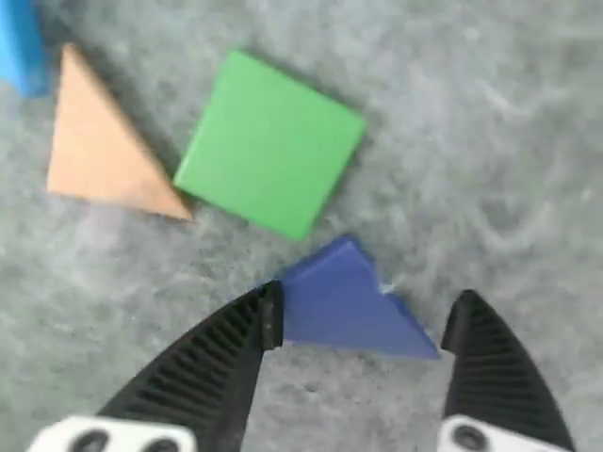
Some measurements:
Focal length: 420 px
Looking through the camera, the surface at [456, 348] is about 3.9 inches away.
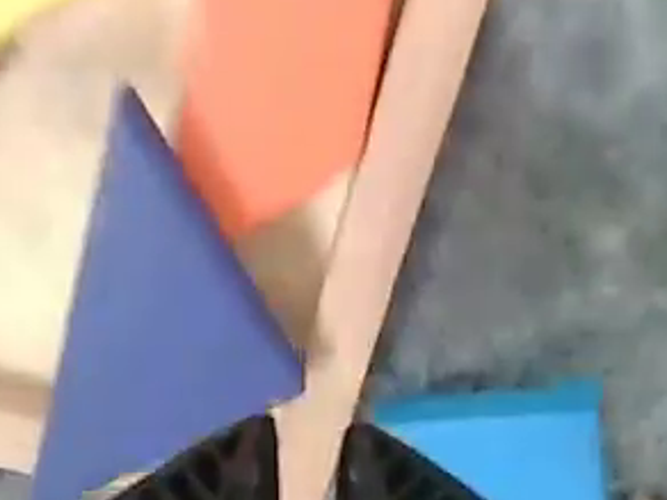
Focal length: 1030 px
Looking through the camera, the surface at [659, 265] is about 6.0 inches away.
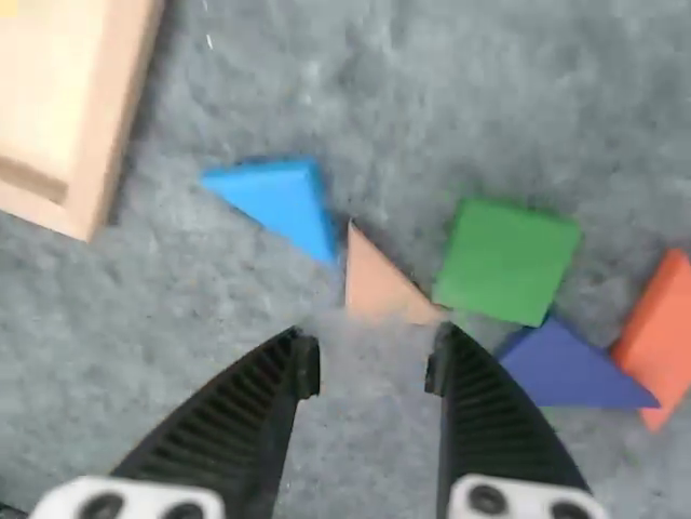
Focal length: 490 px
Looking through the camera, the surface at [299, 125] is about 5.6 inches away.
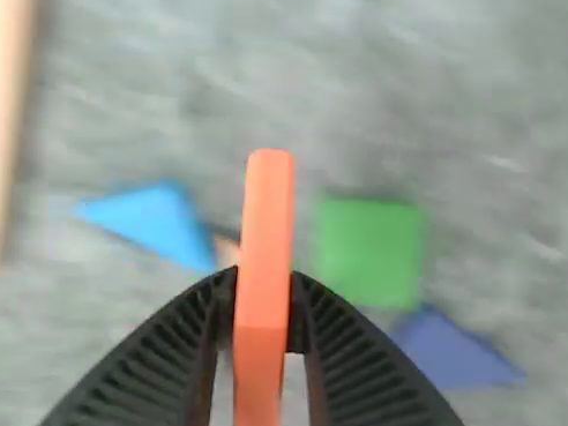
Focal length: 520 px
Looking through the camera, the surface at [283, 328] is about 4.3 inches away.
